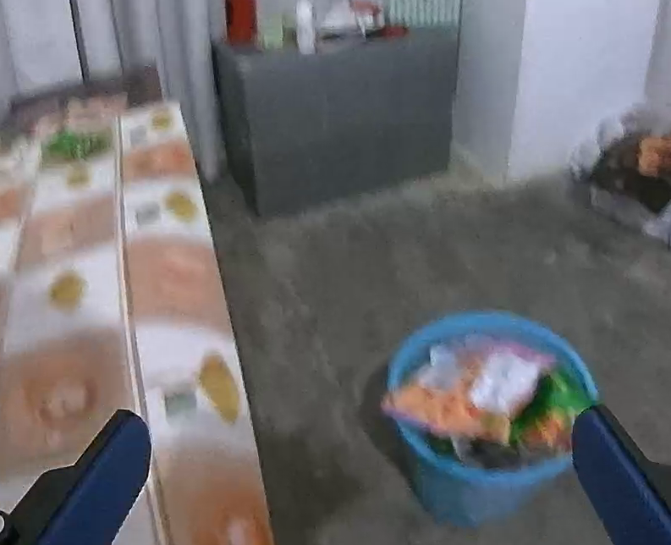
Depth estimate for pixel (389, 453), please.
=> About 76.7 centimeters.
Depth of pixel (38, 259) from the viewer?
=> About 41.0 centimeters.
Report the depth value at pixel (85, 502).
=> About 7.9 centimeters.
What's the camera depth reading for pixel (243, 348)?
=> About 95.6 centimeters.
